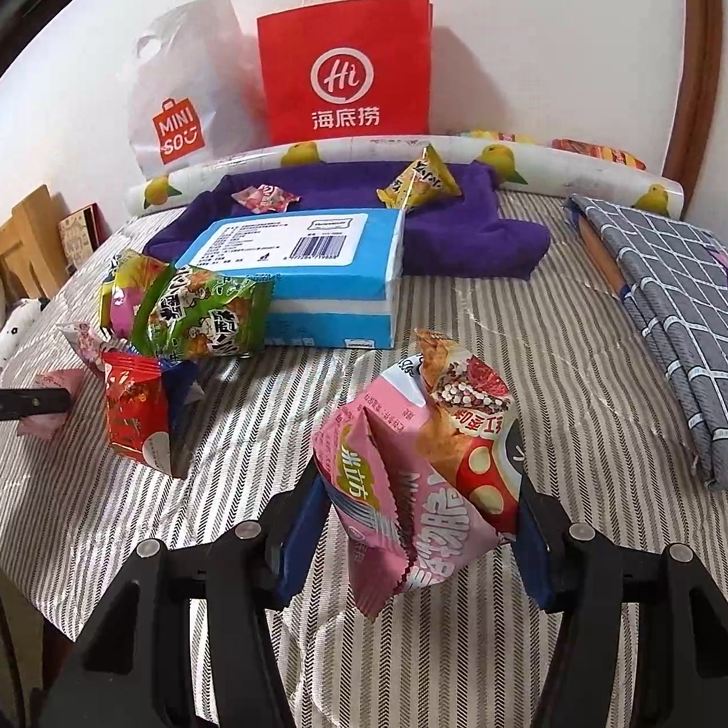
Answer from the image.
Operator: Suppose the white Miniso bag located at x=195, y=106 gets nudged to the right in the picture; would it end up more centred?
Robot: yes
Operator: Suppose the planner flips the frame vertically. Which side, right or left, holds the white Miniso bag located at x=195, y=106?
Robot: left
